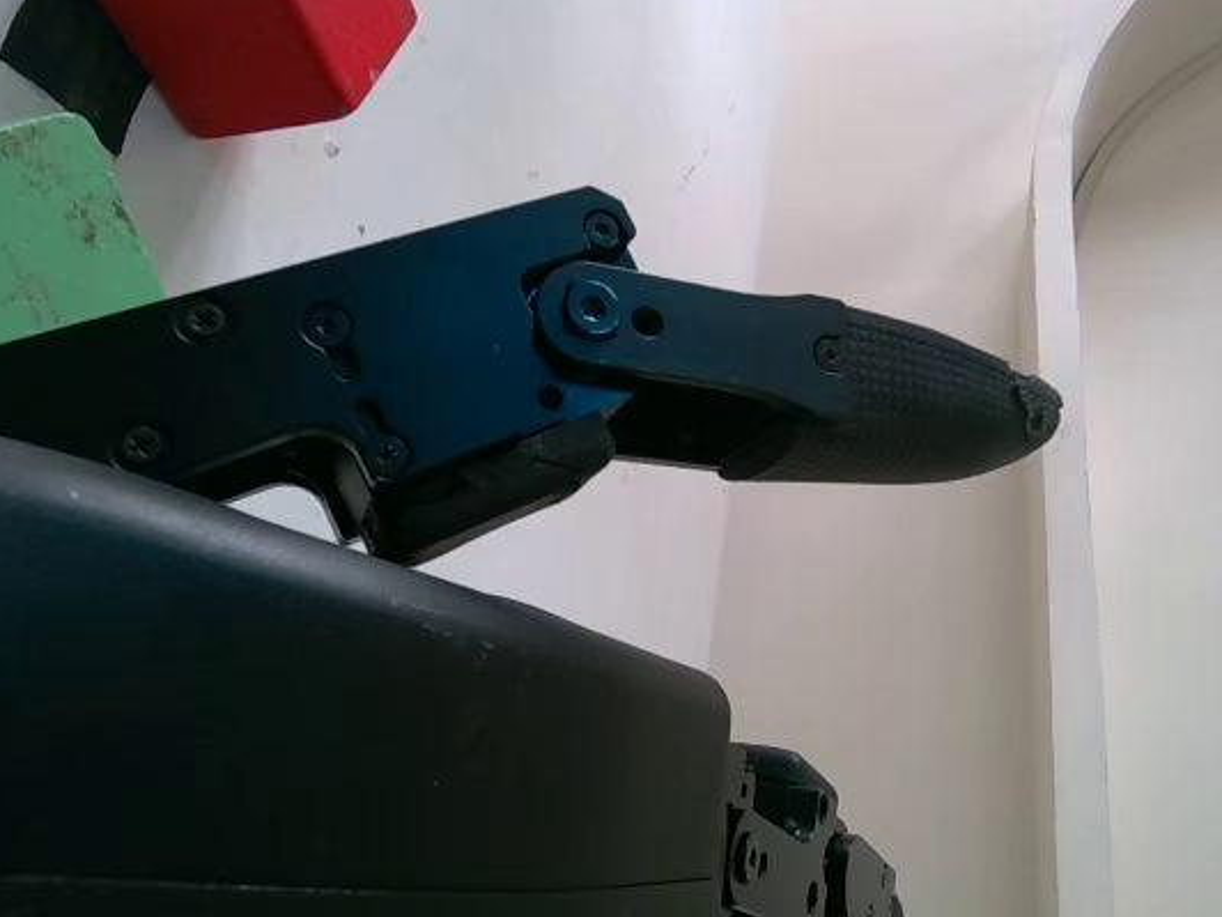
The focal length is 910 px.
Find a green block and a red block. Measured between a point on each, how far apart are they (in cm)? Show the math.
Green block: pixel (21, 244), depth ≈ 12.7 cm
Red block: pixel (265, 14), depth ≈ 18.4 cm
Gap in the image plane ≈ 6.2 cm
Depth gap = 18.4 - 12.7 = 5.7 cm
Straight-line distance = √(gap in the image plane² + depth gap²) = √(6.2² + 5.7²) = 8.4 cm
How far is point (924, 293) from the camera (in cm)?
81.1
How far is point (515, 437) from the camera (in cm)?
8.7
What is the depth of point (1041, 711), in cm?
57.3
